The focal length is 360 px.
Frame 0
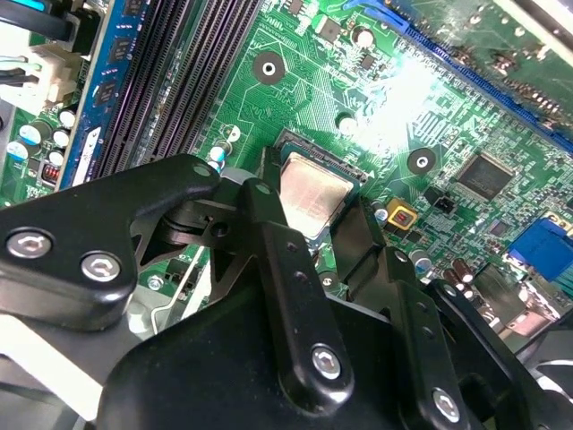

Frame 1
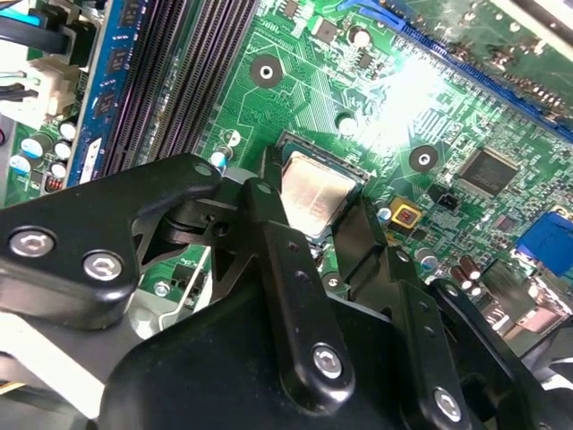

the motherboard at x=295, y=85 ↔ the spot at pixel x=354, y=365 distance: 4.1 in
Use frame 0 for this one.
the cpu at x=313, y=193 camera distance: 6.0 in
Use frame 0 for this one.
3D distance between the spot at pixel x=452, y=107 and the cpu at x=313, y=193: 2.6 in
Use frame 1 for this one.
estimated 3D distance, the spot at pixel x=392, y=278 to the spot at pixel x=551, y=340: 2.9 in
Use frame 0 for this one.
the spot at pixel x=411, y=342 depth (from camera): 3.2 in
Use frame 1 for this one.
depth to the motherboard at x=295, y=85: 5.4 in
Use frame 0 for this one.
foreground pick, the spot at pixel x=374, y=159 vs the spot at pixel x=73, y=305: the spot at pixel x=73, y=305
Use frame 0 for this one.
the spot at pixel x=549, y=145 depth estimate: 5.9 in
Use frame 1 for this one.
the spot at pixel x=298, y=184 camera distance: 5.9 in
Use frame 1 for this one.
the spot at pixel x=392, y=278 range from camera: 4.3 in
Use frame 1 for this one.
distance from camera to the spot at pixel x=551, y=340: 5.1 in
